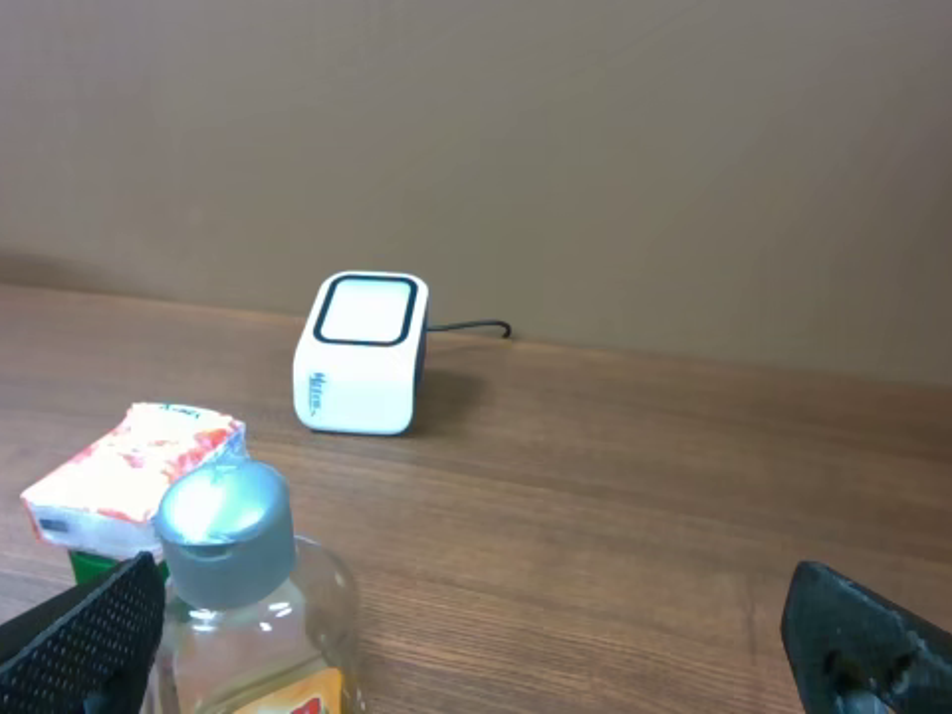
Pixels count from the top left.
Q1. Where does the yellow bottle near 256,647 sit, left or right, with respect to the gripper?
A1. Left.

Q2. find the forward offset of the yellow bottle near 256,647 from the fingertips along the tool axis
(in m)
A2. 0.045 metres.

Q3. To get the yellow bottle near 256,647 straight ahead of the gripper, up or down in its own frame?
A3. Down.

